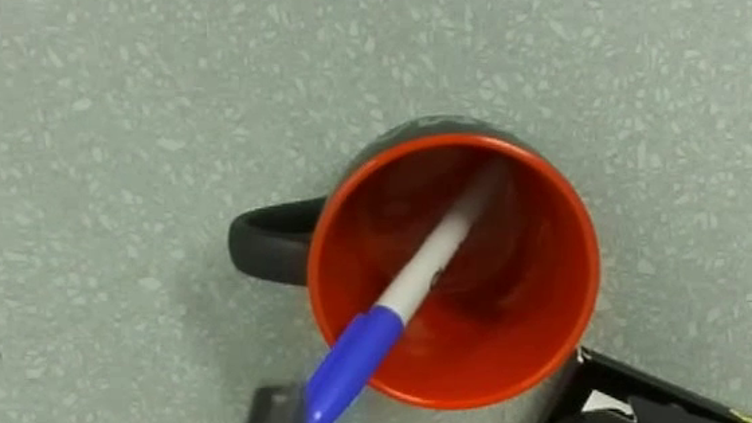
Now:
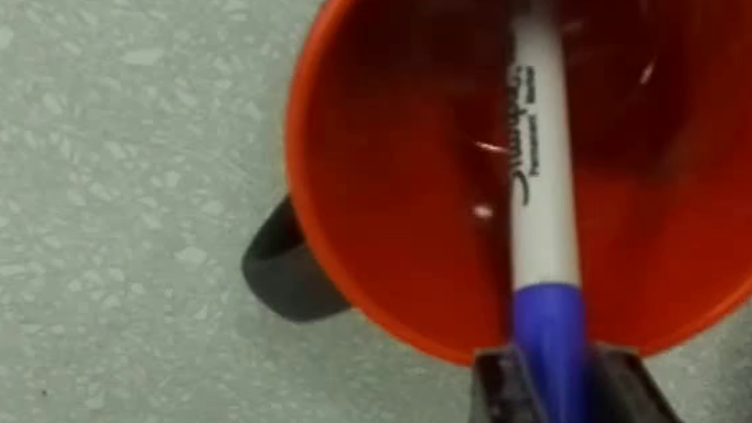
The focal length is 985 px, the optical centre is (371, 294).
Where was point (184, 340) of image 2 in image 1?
[120, 342]
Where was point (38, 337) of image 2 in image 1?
[13, 311]
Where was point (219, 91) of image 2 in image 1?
[210, 180]
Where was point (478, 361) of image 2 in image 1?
moved
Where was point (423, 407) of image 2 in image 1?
out of view
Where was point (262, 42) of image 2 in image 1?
[249, 159]
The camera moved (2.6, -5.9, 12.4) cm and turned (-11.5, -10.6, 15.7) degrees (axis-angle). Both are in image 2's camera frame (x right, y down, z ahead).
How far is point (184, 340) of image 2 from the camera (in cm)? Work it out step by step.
In image 1: (120, 342)
Lens distortion: small
Without the rotation = (120, 342) rotated by (11.5, 10.6, -15.7) degrees = (300, 187)
Shift in y = 187 - 340 = -153 px
Pixels from centre = 187 - 294 = -107 px
Depth = (focal length * move down - pixels from centre * move ahead) / shift = (985 * (-5.9) - (-107) * 12.4) / (-153) = (-5811.5 - (-1326.8)) / (-153) = -4484.7 / (-153) = 29.3 cm
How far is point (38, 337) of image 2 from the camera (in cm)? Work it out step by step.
In image 1: (13, 311)
Lens distortion: small
Without the rotation = (13, 311) rotated by (11.5, 10.6, -15.7) degrees = (195, 186)
Shift in x = 195 - 38 = 157 px
Pixels from centre = 195 - 371 = -176 px
Depth = (focal length * move right - pixels from centre * move ahead) / shift = (985 * 2.6 - (-176) * 12.4) / 157 = (2561 - (-2182.4)) / 157 = 4743.4 / 157 = 30.2 cm
